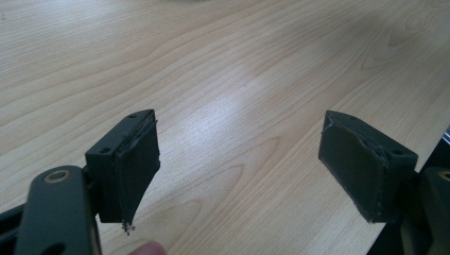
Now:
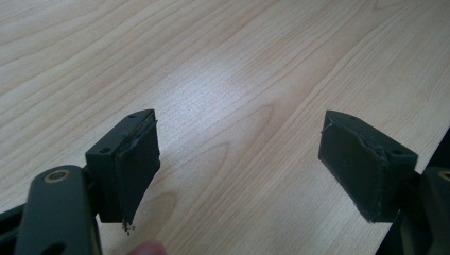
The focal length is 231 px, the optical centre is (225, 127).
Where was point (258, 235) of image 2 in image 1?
[264, 240]
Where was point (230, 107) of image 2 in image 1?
[245, 137]
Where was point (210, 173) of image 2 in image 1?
[228, 187]
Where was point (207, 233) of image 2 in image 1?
[223, 234]
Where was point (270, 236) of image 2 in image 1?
[273, 242]
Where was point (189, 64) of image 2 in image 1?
[215, 101]
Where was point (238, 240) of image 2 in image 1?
[247, 243]
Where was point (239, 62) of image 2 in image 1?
[253, 102]
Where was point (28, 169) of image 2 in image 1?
hidden
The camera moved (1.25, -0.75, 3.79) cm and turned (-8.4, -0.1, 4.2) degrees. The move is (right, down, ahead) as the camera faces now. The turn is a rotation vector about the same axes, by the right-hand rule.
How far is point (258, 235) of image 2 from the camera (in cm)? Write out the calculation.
In image 1: (264, 240)
Lens distortion: small
Corrected for the turn = (264, 240) rotated by (8.4, 0.1, -4.2) degrees = (269, 198)
Disparity in y = 198 - 235 = -37 px
Pixels from centre = 198 - 127 = 71 px
Depth = (focal length × move down - pixels from centre × move ahead) / disparity = (231 × (-0.75) - 71 × 3.79) / (-37) = (-173.25 - 269.09) / (-37) = -442.34 / (-37) = 12.0 cm
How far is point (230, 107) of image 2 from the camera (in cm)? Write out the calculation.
In image 1: (245, 137)
Lens distortion: small
Corrected for the turn = (245, 137) rotated by (8.4, 0.1, -4.2) degrees = (245, 102)
Disparity in x = 245 - 230 = 15 px
Pixels from centre = 245 - 225 = 20 px
Depth = (focal length × move right - pixels from centre × move ahead) / disparity = (231 × 1.25 - 20 × 3.79) / 15 = (288.75 - 75.8) / 15 = 212.95 / 15 = 14.2 cm
